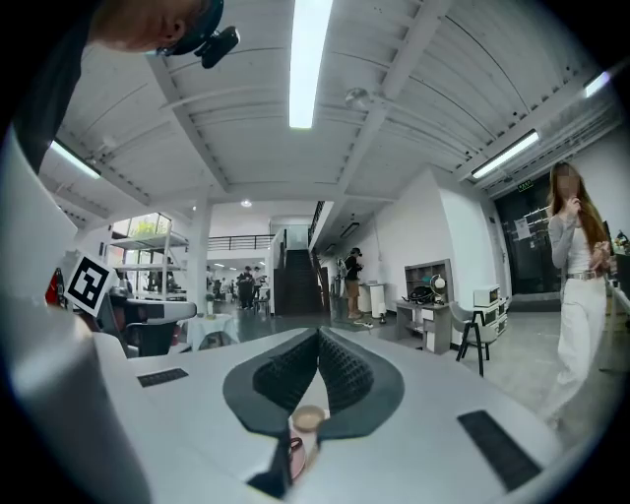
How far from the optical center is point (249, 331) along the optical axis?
106.11 inches

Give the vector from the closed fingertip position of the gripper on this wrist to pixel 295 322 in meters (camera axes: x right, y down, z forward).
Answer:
(-0.528, 1.584, 3.315)

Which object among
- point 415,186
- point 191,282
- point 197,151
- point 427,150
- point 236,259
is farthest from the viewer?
point 236,259

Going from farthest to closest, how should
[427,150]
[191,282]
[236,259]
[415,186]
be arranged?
[236,259], [415,186], [191,282], [427,150]

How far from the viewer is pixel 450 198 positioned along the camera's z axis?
197.8 centimetres

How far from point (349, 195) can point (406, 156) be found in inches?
48.86

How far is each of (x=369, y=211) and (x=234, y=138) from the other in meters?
3.563

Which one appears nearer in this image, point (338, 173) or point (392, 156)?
point (392, 156)

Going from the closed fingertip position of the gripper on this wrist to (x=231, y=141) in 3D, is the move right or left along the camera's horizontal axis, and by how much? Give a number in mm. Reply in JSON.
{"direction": "left", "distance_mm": 1184}

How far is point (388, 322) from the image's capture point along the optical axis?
8.985 ft

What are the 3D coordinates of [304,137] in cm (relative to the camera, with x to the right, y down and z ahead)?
(-17.9, -159.1, 171.8)

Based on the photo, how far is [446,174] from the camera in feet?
6.908

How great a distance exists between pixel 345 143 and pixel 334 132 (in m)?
0.250

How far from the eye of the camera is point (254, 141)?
5.537 feet

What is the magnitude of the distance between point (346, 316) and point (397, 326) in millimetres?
1446

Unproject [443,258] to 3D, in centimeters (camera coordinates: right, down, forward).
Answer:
(198.6, 5.7, 196.5)

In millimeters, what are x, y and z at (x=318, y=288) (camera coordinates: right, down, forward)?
(22, 1394, 6003)

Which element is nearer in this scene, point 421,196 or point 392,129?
point 392,129

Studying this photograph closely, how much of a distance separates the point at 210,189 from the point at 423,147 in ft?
12.666

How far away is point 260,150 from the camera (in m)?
1.859

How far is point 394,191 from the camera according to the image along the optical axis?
9.877 feet

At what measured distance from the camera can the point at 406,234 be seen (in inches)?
111.88

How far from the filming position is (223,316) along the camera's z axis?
1.969 metres

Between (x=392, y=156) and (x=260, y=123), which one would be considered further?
(x=392, y=156)

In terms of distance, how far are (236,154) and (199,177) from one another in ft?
3.383

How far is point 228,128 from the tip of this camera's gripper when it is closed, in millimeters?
2388

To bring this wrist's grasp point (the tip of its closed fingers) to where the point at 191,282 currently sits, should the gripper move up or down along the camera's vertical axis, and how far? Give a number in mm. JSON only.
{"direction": "down", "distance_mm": 412}
